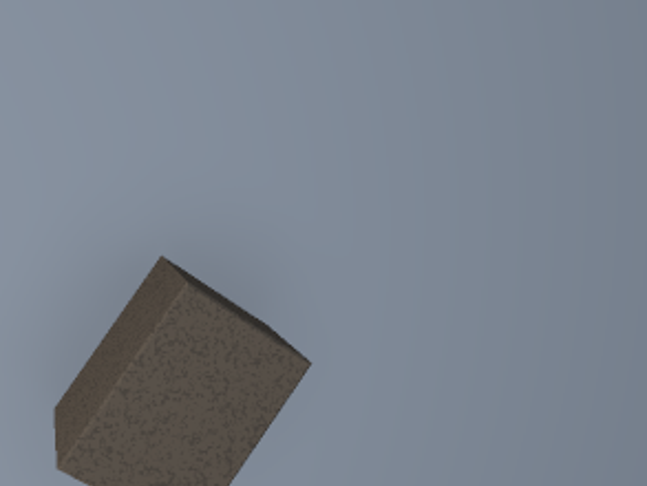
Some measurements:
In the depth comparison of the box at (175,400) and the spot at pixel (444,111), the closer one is the box at (175,400).
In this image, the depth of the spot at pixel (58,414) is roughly 29.8 cm.
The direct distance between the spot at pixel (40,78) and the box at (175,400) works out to 11.4 cm.
